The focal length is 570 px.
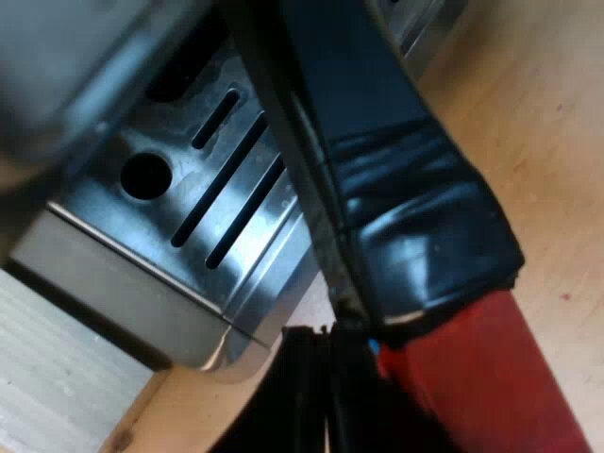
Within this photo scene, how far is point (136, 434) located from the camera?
253 mm

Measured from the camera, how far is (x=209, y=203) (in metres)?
0.22

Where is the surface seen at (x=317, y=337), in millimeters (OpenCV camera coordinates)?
(1, 18, 108)

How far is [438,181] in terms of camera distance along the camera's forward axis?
107 millimetres

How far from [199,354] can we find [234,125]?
92mm

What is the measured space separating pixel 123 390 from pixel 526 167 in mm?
235

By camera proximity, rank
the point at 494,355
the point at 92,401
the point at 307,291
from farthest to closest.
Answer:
1. the point at 307,291
2. the point at 92,401
3. the point at 494,355

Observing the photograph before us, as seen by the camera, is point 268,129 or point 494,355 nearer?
point 494,355

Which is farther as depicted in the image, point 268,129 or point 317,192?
point 268,129

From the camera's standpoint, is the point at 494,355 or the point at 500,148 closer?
the point at 494,355

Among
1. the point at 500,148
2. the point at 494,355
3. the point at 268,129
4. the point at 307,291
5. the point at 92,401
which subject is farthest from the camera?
the point at 500,148

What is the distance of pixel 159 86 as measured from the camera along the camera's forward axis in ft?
0.76

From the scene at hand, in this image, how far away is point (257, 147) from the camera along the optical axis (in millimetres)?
233

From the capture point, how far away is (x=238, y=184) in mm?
227

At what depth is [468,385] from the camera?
0.307 ft

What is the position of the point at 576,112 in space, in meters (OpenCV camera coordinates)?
(0.152, -0.073, 0.330)

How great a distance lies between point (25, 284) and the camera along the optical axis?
0.21 meters

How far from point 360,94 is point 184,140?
5.11 inches

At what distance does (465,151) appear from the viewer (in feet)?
1.02

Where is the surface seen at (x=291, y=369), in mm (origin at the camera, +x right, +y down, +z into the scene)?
(-3, 21, 95)

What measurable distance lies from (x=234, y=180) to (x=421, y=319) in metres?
0.14

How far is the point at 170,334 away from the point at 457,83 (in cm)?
21.2

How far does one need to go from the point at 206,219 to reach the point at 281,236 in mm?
30
